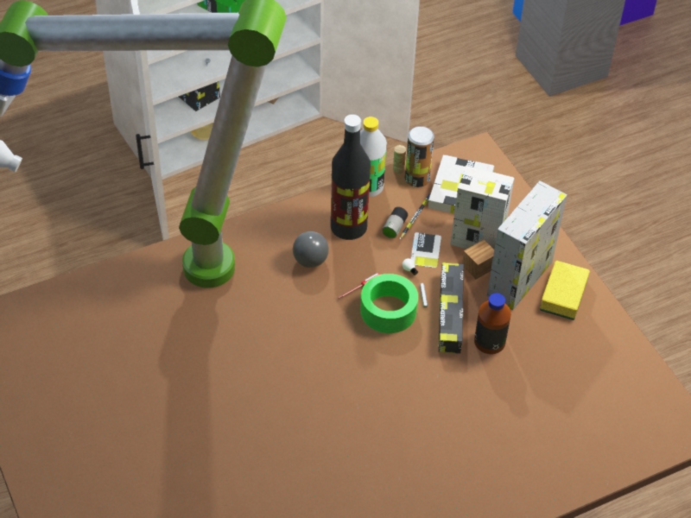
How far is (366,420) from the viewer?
8.084 feet

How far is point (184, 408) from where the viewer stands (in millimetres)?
2472

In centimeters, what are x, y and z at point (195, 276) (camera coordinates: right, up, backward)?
(-29.3, -3.5, -263.3)

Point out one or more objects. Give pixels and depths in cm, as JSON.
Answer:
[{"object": "can", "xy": [419, 156], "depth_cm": 276.7}, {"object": "pen", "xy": [415, 216], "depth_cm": 278.1}]

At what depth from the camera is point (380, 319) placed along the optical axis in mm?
2564

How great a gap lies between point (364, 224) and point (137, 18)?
70.7 cm

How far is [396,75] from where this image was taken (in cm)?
372.7

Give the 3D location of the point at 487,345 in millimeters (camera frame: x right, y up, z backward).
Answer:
(269, -164, -2548)

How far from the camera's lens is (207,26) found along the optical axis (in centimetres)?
219.0

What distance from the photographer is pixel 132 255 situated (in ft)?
8.879

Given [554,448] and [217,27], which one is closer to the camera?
[217,27]

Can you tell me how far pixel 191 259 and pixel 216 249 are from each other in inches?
2.96

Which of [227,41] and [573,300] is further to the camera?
[573,300]

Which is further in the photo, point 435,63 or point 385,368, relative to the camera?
point 435,63

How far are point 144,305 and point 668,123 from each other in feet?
6.475

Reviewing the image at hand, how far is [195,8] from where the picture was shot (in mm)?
3585

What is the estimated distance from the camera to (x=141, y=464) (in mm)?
2395

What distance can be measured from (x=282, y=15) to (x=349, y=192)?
1.743ft
